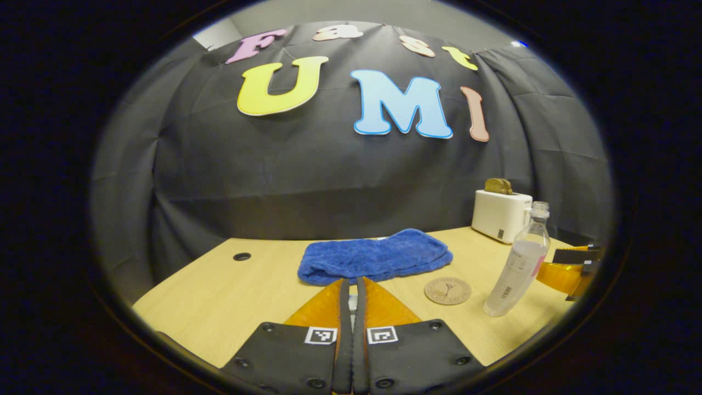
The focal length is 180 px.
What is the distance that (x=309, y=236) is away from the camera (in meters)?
0.59

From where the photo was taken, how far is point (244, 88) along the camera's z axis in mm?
436

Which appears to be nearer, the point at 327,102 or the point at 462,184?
the point at 327,102

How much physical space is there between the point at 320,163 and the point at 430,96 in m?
0.53

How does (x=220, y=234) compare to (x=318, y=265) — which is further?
(x=220, y=234)

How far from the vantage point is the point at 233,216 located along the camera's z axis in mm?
537

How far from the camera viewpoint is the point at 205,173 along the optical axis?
47.2 cm

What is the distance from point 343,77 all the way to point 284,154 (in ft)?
1.31

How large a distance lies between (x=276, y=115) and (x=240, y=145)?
0.559 feet

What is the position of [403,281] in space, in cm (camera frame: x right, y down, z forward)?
(11.2, 19.5, 33.0)

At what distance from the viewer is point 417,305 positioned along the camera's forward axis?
244 millimetres

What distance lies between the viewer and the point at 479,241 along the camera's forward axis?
0.46 metres

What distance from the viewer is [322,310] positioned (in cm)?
8.6

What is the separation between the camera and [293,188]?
1.793 feet

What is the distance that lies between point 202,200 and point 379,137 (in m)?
0.71

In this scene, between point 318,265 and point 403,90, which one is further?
point 403,90

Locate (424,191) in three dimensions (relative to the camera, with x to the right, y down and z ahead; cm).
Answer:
(26.8, -4.5, 59.9)

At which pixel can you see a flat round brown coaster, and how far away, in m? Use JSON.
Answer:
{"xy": [447, 290], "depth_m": 0.265}
